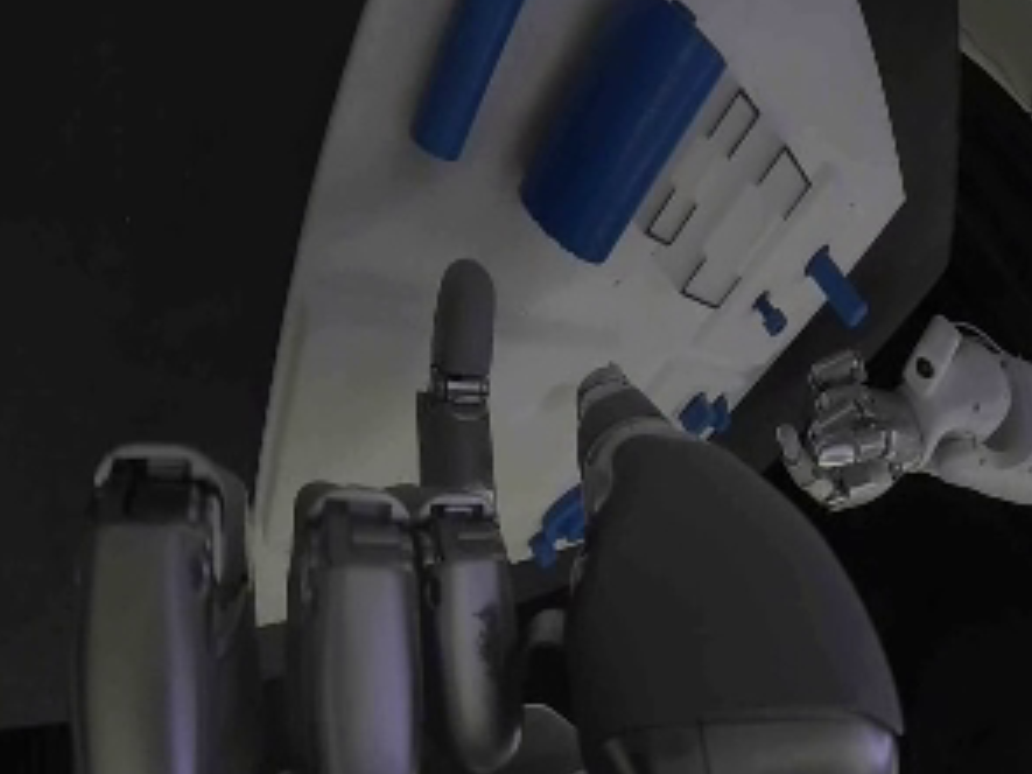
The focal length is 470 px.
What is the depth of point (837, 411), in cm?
34.4
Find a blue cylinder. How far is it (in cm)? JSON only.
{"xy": [648, 75], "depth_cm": 10.1}
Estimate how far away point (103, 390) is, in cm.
11.4
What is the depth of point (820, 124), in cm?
18.0
